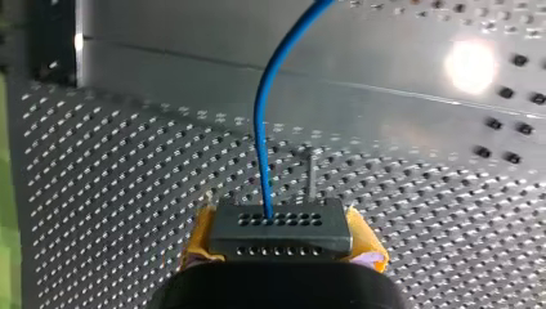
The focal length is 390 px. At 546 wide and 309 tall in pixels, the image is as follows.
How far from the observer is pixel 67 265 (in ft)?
1.601

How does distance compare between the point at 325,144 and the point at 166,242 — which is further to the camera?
the point at 166,242

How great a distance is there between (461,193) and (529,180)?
0.217ft

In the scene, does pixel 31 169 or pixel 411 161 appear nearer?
pixel 411 161

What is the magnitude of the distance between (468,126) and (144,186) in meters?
0.345

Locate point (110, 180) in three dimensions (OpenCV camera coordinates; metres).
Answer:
(-0.185, 0.017, 0.438)

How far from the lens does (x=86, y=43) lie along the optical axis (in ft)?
1.266

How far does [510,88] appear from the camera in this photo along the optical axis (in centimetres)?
36.3

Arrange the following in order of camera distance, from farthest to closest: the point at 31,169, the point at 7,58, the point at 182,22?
1. the point at 31,169
2. the point at 7,58
3. the point at 182,22

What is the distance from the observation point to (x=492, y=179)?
1.302 ft

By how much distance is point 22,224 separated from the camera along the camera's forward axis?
47.2 centimetres

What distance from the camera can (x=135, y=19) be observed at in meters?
0.373

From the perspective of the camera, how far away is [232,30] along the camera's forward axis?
0.368 metres

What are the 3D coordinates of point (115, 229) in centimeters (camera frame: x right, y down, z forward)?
(-19.0, 7.7, 46.5)

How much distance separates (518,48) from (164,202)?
387 mm

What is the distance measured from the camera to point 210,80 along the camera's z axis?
1.271 feet

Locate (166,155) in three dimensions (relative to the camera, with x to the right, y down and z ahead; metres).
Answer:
(-0.117, -0.011, 0.421)

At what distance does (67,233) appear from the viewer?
18.60 inches

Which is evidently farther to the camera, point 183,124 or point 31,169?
point 31,169

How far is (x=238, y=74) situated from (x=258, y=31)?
44mm

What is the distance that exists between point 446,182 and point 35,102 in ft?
1.442

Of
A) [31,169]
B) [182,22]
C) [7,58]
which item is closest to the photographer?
[182,22]

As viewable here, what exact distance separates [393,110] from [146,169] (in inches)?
10.61
